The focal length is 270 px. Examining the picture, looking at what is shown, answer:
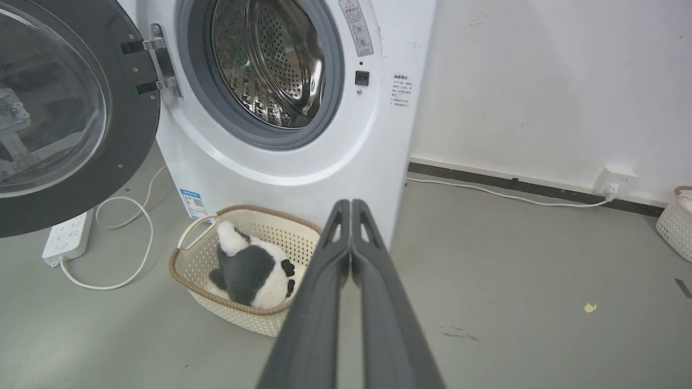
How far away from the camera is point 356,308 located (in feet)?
1.980

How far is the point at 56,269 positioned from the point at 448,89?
1.244m

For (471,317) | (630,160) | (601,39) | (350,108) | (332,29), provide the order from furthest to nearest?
(630,160) > (601,39) > (471,317) > (350,108) > (332,29)

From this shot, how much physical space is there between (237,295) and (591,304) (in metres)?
0.828

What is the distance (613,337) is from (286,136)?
843 millimetres

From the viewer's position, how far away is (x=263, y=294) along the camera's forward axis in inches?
20.94

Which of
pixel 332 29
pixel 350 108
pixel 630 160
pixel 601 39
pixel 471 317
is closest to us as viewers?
pixel 332 29

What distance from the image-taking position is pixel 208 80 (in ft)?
1.818

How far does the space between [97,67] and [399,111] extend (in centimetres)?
50.6

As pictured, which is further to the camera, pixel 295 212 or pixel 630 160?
pixel 630 160

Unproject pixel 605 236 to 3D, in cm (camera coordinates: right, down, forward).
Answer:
(81.6, 14.3, 80.2)

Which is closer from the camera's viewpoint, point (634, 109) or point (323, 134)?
point (323, 134)

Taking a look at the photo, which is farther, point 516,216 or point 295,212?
point 516,216

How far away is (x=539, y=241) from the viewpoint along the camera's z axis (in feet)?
2.584

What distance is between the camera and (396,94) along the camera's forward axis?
407 millimetres

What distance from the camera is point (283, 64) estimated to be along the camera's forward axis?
2.650ft

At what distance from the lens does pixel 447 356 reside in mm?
537

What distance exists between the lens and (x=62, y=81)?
39.7 cm

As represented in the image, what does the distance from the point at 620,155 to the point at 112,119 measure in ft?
4.424

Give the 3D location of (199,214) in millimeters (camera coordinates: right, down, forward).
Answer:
(-418, 65, 764)

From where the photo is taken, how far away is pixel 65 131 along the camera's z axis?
0.424 meters

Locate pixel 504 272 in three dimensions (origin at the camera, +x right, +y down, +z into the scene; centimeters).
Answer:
(42.5, 21.5, 70.4)

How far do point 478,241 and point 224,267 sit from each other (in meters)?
0.696
